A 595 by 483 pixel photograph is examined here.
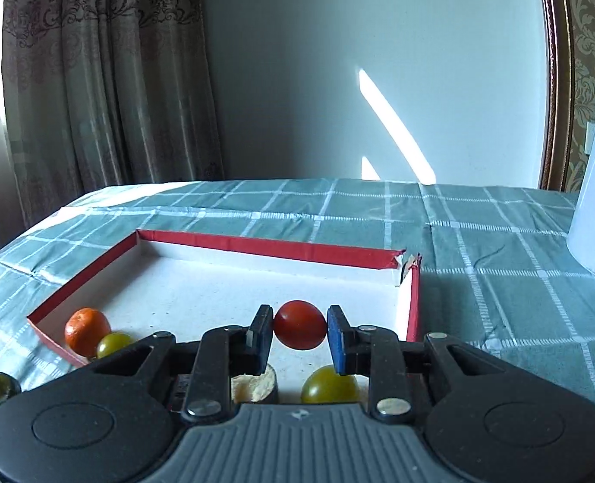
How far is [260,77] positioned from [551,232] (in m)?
1.080

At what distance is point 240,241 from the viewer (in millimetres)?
329

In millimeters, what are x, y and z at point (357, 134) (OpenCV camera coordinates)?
(201, -360, 1030)

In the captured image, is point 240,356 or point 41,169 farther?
point 41,169

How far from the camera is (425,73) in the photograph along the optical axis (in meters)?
0.820

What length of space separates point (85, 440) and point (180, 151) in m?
1.279

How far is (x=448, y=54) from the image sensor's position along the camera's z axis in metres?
0.755

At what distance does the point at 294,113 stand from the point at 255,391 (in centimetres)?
108.6

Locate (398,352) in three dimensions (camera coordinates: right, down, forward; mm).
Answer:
(27, 30, 79)

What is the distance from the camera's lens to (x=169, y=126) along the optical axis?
112.3cm

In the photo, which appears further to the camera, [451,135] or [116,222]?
[451,135]

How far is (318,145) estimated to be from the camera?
1.123m

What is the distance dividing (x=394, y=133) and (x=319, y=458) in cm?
104.3

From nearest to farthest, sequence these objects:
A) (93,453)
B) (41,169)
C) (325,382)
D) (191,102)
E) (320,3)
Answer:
(93,453) → (325,382) → (41,169) → (320,3) → (191,102)

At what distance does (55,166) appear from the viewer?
0.783 m

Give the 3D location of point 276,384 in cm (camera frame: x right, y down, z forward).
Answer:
(-1.2, 8.2, 17.4)

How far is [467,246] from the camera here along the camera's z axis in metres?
0.339

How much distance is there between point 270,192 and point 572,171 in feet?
2.645

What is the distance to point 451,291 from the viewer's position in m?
0.276

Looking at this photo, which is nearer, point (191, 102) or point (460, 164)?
point (460, 164)

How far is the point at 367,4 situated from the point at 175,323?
3.366 feet

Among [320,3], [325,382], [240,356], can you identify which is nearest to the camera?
[240,356]

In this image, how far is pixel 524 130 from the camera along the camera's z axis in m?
0.729
